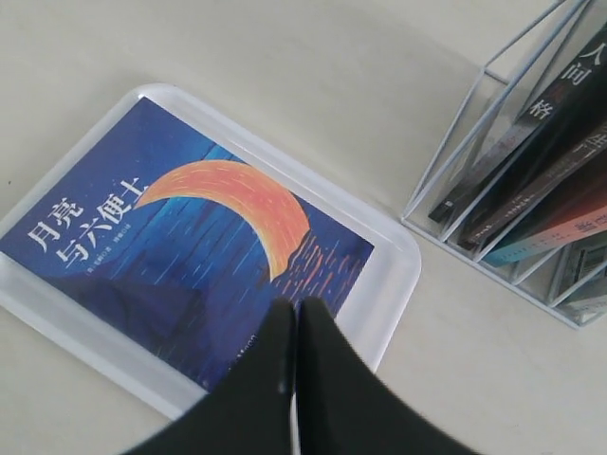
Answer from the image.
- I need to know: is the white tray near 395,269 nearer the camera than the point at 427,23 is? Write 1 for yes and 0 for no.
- 1
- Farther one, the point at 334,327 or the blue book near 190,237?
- The blue book near 190,237 is farther.
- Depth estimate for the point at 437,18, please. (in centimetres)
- Around 47.4cm.
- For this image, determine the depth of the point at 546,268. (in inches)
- Its depth is about 15.1in.
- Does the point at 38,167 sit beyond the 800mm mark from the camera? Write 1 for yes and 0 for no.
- 0
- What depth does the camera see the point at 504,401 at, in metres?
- Approximately 0.336m.
